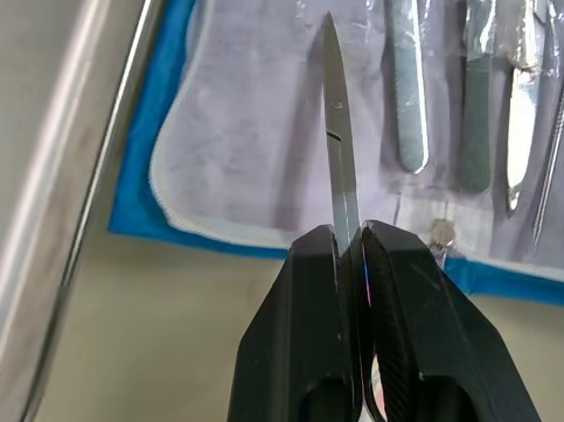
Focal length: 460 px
**Question:** Work out how far the surface at [157, 81] is from the camera's viewpoint. Report lengths in inches.
**Answer:** 5

**Question:** How far do you reckon the surface at [157, 81] is from the surface at [409, 118] (inches)?
**Answer:** 3

**Question:** Range to the surface at [370, 99] (inches)?
**Answer:** 5

**Question:** how far away is the surface at [125, 203] from the camera in this shot
Report lengths in inches.
**Answer:** 5

